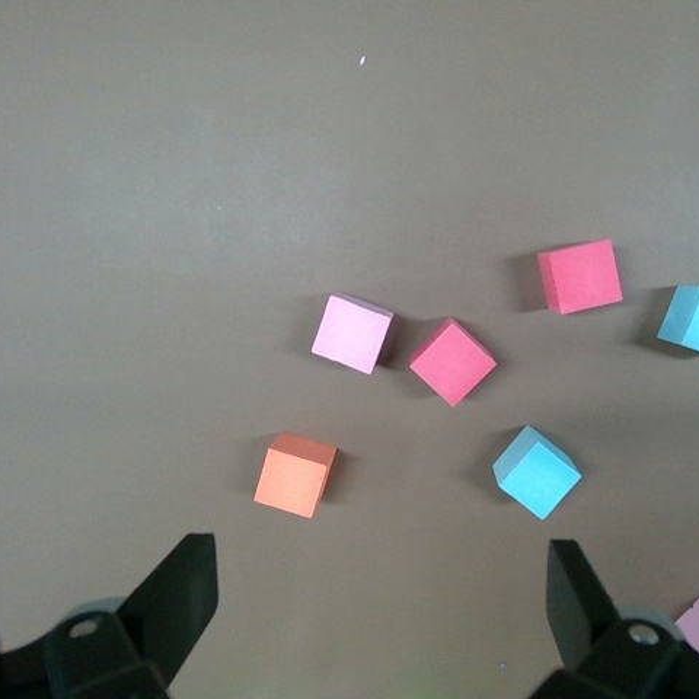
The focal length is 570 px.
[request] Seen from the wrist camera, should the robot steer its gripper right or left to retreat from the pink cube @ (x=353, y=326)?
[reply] right
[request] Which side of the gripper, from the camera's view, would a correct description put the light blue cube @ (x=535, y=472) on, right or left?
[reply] right
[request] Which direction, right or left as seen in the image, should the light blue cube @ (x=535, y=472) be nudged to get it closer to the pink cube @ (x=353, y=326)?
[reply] left
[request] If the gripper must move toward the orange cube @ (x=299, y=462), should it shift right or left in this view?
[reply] left
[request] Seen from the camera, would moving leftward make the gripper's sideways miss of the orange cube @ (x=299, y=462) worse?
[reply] no
